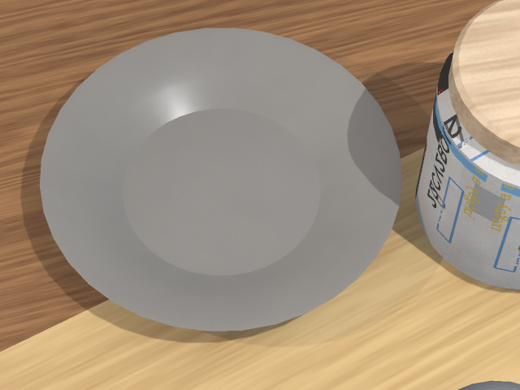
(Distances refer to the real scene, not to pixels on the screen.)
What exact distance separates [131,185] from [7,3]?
0.390 feet

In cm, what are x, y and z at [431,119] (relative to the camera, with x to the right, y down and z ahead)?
(6.6, -2.9, 52.8)

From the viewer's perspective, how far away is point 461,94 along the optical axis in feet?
1.609

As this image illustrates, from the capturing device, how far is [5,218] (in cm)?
57.4

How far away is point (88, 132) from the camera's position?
0.580 meters

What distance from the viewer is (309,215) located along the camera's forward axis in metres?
0.572

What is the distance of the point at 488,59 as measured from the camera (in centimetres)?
49.7

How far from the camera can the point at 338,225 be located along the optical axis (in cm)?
56.2

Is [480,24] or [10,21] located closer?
[480,24]

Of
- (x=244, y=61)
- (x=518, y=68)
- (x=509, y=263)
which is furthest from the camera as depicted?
(x=244, y=61)

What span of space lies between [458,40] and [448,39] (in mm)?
126

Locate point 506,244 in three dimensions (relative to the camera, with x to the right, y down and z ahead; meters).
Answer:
(0.094, 0.019, 0.525)

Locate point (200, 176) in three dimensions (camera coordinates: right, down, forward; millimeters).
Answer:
(-25, -8, 581)

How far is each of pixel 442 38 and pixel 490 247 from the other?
0.133 meters

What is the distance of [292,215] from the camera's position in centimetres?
57.1

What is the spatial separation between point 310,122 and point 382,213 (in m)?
0.059

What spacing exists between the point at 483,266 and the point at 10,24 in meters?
0.243

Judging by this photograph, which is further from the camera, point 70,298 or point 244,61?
point 244,61

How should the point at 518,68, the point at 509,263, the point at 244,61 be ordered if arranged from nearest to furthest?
the point at 518,68
the point at 509,263
the point at 244,61

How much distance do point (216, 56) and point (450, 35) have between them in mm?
110

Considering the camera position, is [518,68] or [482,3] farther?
[482,3]

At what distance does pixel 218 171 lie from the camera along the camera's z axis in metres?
0.582

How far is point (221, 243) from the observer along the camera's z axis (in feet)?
1.850
